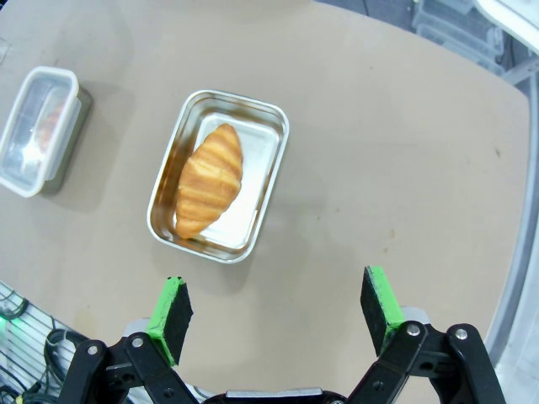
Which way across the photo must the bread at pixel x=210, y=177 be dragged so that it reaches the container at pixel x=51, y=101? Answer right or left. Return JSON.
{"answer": "left"}
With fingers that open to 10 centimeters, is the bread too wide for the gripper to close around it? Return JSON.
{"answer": false}
